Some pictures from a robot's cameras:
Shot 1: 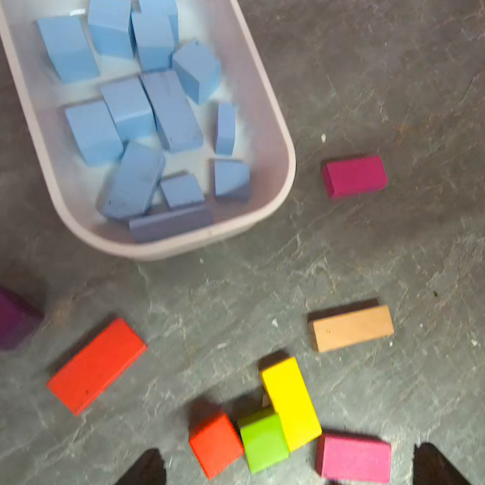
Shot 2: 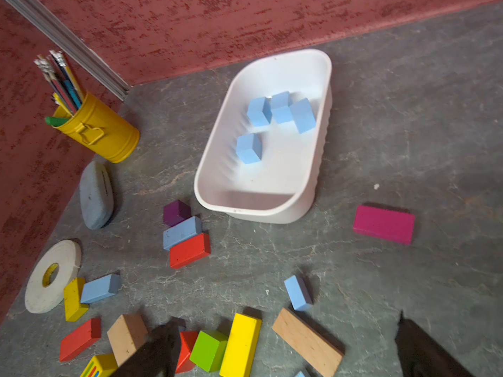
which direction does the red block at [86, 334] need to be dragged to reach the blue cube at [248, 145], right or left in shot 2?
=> right
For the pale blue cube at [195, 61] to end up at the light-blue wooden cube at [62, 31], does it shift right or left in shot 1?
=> left
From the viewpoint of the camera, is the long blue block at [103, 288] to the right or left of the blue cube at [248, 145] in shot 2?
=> left
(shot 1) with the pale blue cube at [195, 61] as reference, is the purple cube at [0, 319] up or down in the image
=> down
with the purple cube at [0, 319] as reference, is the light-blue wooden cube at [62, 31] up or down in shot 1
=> up
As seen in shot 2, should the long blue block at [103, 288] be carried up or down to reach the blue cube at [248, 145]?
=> up
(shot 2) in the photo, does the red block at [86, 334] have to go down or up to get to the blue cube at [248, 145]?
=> up
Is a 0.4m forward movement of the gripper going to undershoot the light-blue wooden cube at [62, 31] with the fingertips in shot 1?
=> no
